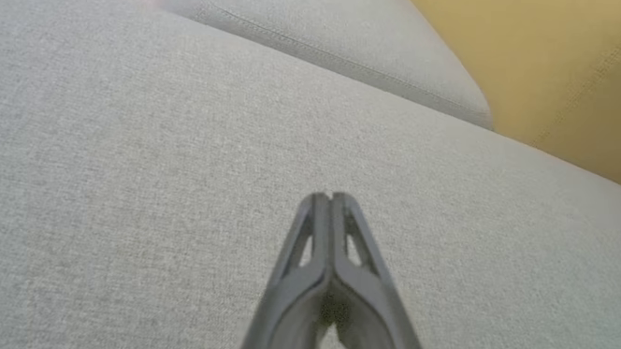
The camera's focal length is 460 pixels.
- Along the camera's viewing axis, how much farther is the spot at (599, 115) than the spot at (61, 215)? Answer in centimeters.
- Approximately 52.3 cm
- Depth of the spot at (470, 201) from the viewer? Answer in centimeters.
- Approximately 37.1 cm
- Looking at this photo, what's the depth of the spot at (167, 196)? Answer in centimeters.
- Approximately 24.1 cm
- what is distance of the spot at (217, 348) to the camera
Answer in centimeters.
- Approximately 19.5 cm
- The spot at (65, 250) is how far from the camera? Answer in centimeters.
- Approximately 19.8 cm
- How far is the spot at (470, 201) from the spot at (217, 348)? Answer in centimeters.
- Approximately 25.0 cm
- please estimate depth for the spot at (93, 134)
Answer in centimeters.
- Approximately 25.3 cm
